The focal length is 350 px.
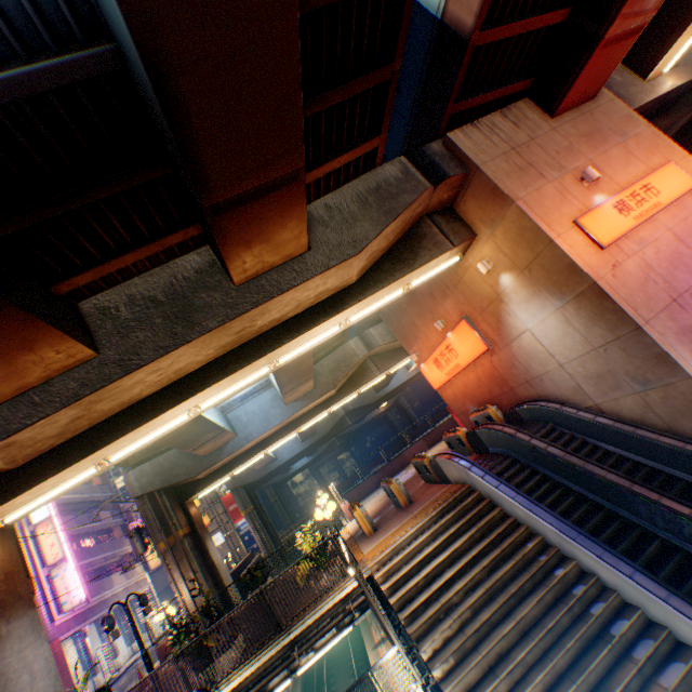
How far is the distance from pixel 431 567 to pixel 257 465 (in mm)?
30379

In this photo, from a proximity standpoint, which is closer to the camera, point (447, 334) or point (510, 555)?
point (510, 555)

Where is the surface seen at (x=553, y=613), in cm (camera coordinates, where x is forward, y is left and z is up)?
(726, -435, -562)

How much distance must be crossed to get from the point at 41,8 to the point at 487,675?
509 inches

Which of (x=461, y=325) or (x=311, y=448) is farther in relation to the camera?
(x=311, y=448)

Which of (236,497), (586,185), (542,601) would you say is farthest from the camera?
(236,497)

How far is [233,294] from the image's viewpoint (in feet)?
27.4

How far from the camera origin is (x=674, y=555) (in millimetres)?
7594

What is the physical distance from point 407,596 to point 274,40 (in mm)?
11646

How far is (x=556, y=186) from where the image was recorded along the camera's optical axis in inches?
393

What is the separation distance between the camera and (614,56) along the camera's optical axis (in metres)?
10.1

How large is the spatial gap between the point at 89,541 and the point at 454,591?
42.4m

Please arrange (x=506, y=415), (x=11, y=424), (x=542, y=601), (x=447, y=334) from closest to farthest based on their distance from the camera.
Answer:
(x=11, y=424), (x=542, y=601), (x=506, y=415), (x=447, y=334)

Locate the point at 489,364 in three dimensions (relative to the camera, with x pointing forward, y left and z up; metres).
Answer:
(14.52, -6.01, -0.79)

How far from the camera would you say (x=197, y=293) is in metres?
8.29

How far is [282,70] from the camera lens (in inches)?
196

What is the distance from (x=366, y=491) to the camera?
24984 mm

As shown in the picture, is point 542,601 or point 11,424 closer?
point 11,424

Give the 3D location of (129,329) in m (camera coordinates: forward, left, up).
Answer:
(7.84, 4.91, 0.38)

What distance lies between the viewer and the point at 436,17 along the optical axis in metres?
8.89

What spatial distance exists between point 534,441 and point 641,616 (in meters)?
4.58

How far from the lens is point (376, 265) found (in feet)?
35.0

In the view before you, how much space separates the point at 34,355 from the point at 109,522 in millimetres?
39634
